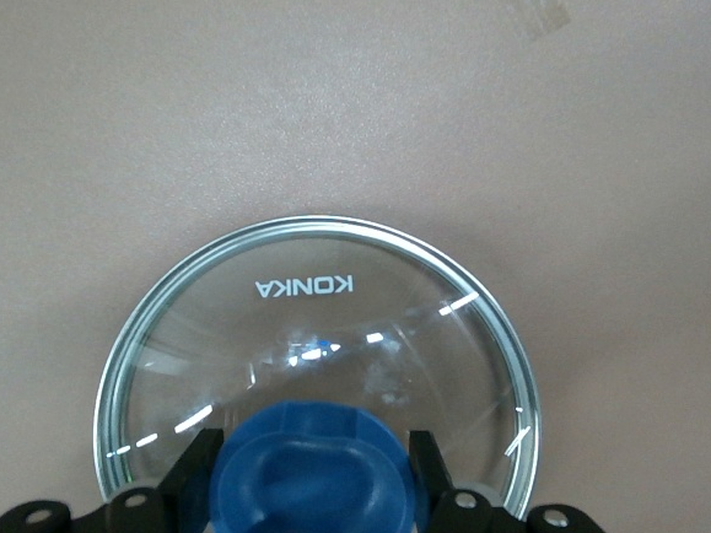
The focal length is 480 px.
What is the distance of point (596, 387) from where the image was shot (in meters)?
0.210

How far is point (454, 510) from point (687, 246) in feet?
0.557

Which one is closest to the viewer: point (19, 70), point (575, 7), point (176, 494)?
point (176, 494)

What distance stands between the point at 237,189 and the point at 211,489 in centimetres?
10.7

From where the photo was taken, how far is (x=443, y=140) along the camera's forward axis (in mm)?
191

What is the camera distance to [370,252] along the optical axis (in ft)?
0.607

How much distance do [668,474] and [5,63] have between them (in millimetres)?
323

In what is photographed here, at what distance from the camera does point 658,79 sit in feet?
0.654

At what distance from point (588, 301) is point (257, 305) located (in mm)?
140

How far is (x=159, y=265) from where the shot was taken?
0.183 metres

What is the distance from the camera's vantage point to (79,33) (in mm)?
172

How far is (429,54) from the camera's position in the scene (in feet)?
0.615

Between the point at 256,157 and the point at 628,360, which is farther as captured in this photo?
the point at 628,360

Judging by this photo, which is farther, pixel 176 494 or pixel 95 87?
pixel 95 87

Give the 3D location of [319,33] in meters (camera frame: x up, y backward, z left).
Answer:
(0.089, -0.182, 0.014)

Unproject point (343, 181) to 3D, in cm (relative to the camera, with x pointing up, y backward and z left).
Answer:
(3.4, -18.8, 0.5)

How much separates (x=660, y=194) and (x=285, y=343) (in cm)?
16.9

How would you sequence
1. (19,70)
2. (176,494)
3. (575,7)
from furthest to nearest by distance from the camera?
1. (575,7)
2. (19,70)
3. (176,494)

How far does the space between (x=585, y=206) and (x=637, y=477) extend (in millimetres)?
126

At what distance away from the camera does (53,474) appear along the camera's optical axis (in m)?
0.186

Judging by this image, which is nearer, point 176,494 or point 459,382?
point 176,494

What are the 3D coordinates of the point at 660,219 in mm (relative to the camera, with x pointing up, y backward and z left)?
(20, -206, -130)

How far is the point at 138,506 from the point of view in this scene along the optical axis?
0.108 m
